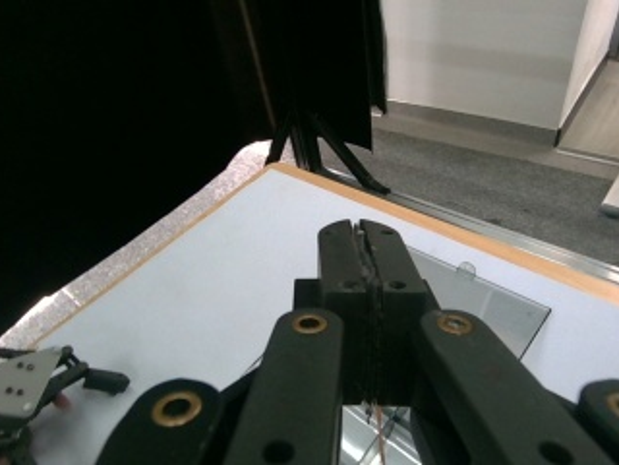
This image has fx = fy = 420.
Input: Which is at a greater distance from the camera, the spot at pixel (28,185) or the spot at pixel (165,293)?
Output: spot at pixel (28,185)
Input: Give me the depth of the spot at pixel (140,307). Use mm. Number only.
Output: 518
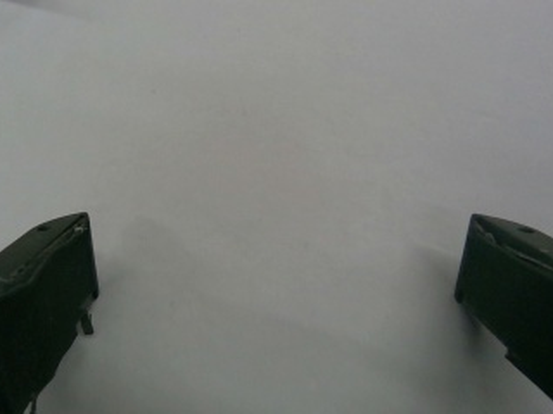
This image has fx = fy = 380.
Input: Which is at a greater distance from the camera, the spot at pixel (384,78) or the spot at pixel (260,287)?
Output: spot at pixel (384,78)
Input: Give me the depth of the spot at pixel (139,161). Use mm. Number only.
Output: 115
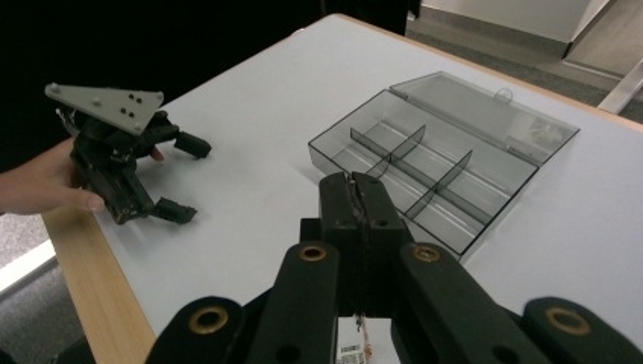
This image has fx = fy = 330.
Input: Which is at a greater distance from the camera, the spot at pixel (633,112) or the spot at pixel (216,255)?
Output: spot at pixel (633,112)
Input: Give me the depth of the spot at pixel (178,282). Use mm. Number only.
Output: 313
